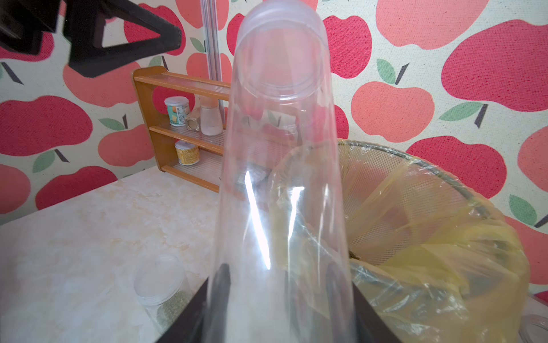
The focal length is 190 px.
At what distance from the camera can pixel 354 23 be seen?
0.480 metres

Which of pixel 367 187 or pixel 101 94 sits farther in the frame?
pixel 101 94

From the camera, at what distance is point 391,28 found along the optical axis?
0.441 metres

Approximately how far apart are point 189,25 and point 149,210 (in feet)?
2.011

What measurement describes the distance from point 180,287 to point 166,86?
0.433m

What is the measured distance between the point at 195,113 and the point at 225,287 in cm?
61.9

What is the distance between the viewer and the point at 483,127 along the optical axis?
40.5cm

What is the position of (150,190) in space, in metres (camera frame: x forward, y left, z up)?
(0.605, 0.395, -0.074)

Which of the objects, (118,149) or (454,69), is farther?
(118,149)

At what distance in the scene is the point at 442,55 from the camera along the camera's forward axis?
0.406 meters

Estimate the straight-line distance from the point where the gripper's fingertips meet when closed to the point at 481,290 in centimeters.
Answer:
15.9

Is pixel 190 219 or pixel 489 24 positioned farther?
pixel 190 219

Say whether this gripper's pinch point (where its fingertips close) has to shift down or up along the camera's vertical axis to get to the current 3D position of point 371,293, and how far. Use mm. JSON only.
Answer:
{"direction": "down", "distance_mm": 43}

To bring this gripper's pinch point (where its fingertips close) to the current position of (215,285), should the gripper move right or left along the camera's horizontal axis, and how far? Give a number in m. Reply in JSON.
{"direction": "left", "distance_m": 0.024}

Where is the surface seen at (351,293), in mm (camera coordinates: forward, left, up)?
(72, -29, -45)

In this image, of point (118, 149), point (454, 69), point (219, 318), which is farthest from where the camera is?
point (118, 149)

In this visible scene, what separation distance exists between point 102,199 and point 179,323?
0.698 m

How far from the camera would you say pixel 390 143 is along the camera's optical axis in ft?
1.712

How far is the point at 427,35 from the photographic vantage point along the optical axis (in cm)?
40.9

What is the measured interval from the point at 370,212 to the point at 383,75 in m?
0.330

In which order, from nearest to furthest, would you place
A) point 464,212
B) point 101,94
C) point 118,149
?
point 464,212
point 101,94
point 118,149

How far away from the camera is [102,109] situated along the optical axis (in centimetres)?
58.3

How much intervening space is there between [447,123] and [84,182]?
102.9cm

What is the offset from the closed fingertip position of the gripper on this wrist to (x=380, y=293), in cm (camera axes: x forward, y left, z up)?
(5.3, -8.0, -4.1)

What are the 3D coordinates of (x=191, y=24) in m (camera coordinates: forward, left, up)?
(0.700, 0.307, 0.480)

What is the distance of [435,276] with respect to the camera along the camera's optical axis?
0.480ft

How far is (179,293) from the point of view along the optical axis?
28.4cm
